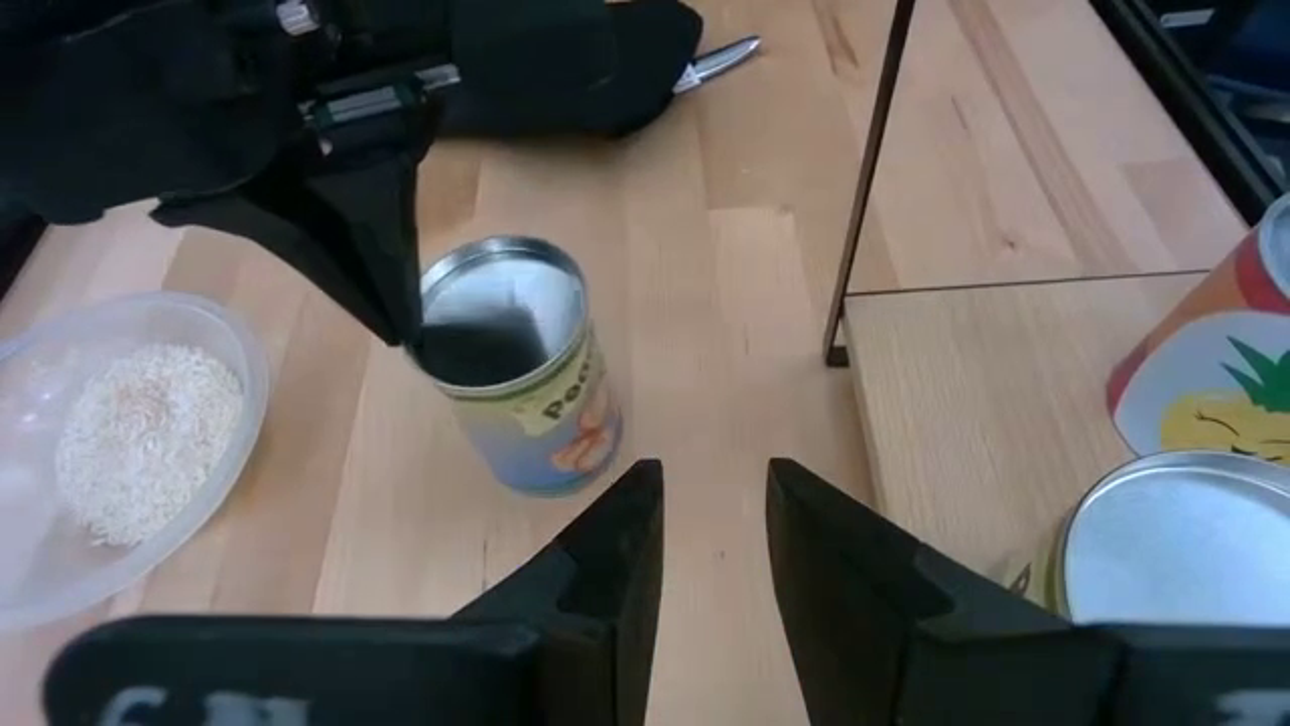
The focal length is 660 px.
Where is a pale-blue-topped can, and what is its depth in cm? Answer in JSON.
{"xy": [508, 351], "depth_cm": 22.4}
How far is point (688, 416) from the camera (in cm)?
31.0
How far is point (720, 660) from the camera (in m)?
0.252
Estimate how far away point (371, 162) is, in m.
0.178
